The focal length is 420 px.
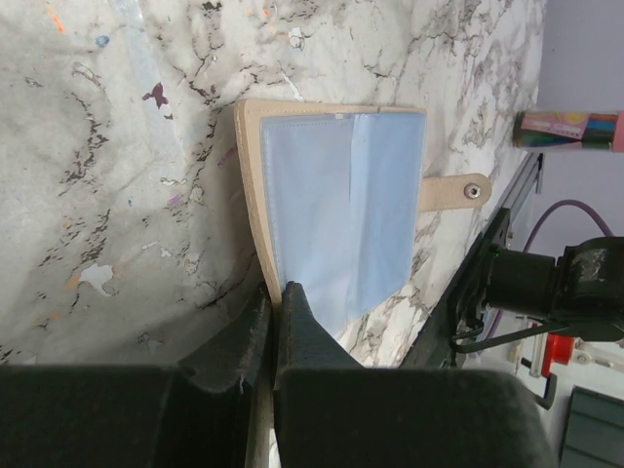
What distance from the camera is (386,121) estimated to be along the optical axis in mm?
198

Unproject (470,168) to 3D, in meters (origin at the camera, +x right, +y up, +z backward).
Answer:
(0.132, 0.055, -0.357)

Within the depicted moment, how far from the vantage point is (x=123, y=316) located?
10.6cm

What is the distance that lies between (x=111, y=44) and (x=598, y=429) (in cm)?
287.6

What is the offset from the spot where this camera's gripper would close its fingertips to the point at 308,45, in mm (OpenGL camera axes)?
(10, 88, -3)

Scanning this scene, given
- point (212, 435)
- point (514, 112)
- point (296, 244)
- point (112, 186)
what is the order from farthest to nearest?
1. point (514, 112)
2. point (296, 244)
3. point (112, 186)
4. point (212, 435)

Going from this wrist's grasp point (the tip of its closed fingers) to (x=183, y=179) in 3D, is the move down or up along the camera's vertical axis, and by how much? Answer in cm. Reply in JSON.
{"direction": "up", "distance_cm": 3.5}

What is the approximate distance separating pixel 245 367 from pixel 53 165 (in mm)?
58

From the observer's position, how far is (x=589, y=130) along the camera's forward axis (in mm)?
436

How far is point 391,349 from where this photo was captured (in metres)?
0.271

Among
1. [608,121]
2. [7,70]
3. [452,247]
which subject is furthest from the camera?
[608,121]

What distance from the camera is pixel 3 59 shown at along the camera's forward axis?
0.252 feet

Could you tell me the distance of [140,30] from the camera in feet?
0.322

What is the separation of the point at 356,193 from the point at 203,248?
81mm

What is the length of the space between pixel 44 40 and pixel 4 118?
18 millimetres

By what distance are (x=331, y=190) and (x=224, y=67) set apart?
0.207 feet

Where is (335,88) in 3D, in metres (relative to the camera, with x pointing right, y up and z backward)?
(0.009, 0.058, -0.170)

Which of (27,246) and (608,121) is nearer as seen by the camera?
(27,246)

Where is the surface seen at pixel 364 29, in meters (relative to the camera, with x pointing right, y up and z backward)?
(0.022, 0.087, -0.181)

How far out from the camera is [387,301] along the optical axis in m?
0.254

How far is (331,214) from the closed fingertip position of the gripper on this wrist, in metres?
0.040

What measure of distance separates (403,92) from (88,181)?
6.87 inches

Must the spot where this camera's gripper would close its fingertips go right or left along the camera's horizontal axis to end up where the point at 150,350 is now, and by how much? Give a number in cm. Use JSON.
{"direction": "left", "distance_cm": 3.3}

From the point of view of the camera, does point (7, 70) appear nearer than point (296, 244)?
Yes

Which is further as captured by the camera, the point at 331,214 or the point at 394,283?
the point at 394,283

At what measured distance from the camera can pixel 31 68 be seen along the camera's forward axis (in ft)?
0.265

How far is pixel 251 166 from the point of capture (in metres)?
0.123
